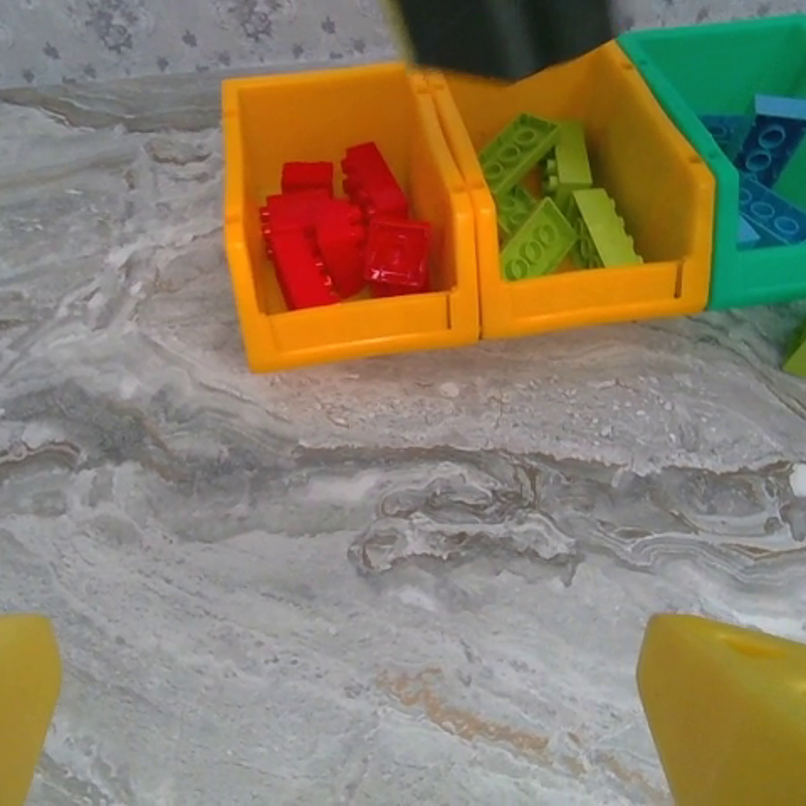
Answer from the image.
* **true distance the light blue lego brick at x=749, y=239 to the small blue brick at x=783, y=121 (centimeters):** 8.0
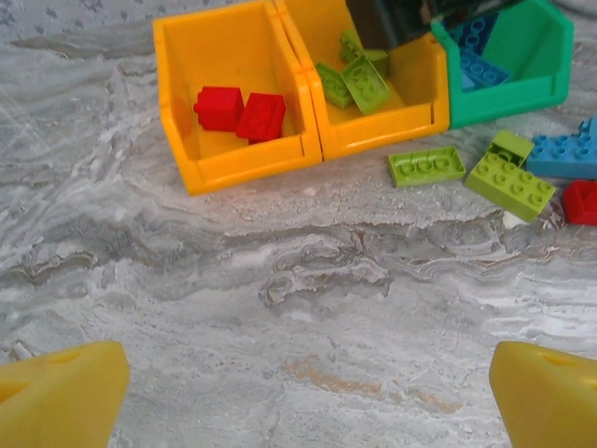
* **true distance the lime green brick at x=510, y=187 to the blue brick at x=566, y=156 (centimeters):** 5.6
